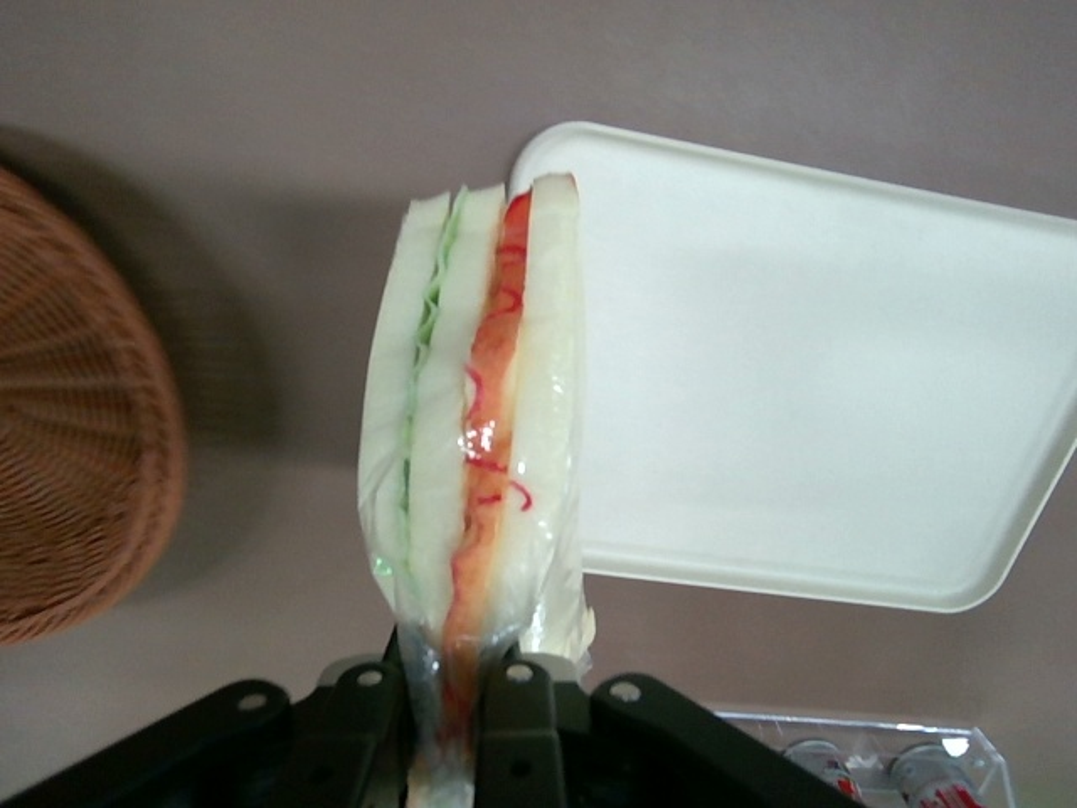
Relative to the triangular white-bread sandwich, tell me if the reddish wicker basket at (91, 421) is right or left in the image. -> left
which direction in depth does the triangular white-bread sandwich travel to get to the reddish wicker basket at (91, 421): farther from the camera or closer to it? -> farther
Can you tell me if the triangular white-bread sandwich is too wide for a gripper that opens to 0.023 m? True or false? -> true
